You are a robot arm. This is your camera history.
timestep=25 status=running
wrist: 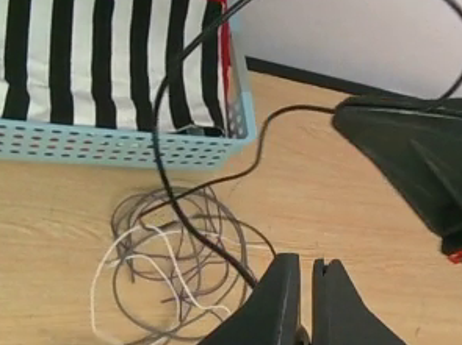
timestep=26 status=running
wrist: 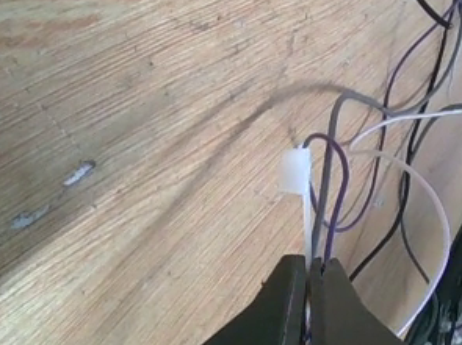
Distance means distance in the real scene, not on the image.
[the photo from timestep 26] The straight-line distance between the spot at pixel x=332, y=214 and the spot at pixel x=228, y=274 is 3.3 in.
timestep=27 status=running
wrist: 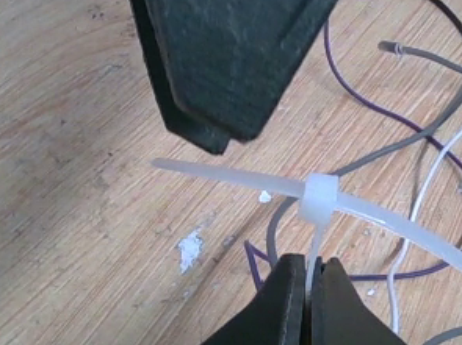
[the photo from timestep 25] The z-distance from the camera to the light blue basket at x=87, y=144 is 23.4 in.
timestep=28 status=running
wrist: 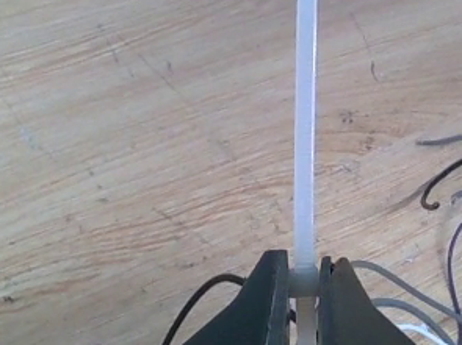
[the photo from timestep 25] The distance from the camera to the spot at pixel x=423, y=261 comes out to 29.5 in.
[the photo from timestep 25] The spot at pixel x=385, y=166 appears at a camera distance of 11.5 in.
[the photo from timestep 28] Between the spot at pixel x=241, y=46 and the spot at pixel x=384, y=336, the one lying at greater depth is the spot at pixel x=241, y=46.
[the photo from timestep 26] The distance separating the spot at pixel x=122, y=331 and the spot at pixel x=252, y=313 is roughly 3.0 in.
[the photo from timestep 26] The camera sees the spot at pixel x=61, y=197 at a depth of 5.6 in.
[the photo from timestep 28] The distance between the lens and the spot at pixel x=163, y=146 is 12.4 in.
